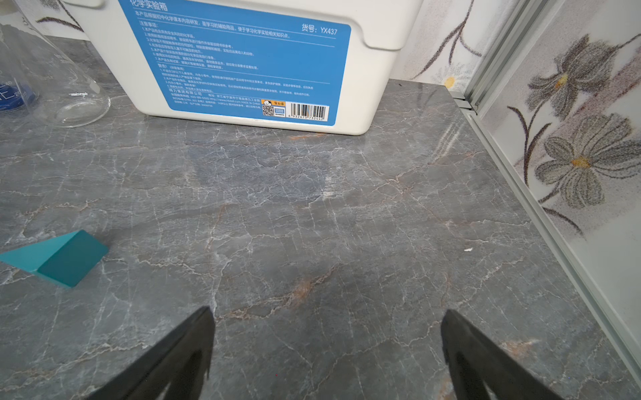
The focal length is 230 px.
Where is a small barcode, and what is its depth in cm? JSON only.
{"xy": [310, 111], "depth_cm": 25.0}
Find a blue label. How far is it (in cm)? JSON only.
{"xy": [234, 61], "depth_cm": 20.7}
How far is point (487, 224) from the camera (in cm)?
23.2
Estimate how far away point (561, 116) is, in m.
0.30
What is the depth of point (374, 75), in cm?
22.2
